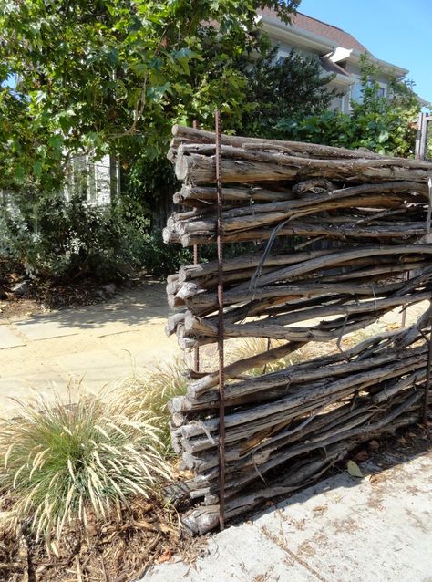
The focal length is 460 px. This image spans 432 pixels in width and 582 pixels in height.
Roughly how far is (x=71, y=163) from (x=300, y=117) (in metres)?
4.07

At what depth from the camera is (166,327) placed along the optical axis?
223 cm

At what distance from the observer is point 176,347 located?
501 centimetres

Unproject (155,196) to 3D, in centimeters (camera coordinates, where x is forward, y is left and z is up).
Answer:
(980, 129, 201)

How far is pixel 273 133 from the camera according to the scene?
8477 mm

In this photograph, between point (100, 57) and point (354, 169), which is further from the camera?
point (100, 57)

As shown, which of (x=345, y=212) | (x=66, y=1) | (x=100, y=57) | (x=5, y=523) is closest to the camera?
(x=5, y=523)

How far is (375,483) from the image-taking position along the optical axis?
2.62m

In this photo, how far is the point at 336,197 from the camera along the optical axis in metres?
2.38

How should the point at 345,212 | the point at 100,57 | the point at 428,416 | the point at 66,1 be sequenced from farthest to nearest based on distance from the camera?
1. the point at 66,1
2. the point at 100,57
3. the point at 428,416
4. the point at 345,212

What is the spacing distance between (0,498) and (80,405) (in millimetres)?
596

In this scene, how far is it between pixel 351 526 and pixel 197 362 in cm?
115

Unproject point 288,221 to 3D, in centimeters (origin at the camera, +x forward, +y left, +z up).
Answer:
(227, -36, 34)

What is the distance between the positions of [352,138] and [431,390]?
203 inches

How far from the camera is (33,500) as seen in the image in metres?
2.19

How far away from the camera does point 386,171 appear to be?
8.43 ft

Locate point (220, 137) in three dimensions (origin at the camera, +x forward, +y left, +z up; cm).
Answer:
(199, -2, 67)

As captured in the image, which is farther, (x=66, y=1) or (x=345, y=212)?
(x=66, y=1)

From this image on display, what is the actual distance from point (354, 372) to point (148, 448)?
129 centimetres

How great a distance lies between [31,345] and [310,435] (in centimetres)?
357

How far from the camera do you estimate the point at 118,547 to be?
2.09 meters

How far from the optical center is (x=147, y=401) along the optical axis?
2977mm

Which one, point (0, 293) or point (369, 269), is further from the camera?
point (0, 293)
